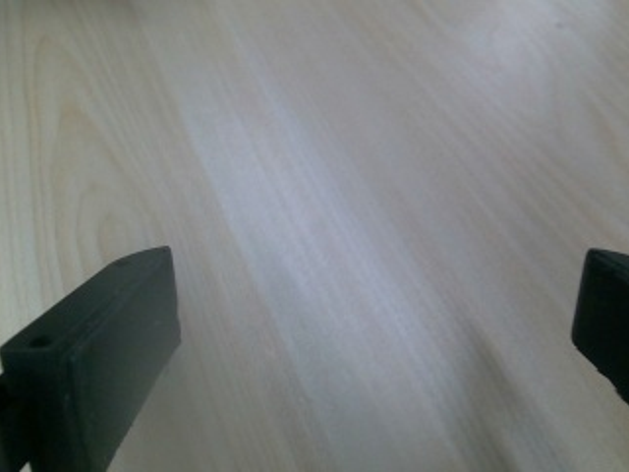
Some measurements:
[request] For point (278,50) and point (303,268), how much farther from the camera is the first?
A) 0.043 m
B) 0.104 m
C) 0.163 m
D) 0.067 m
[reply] A)
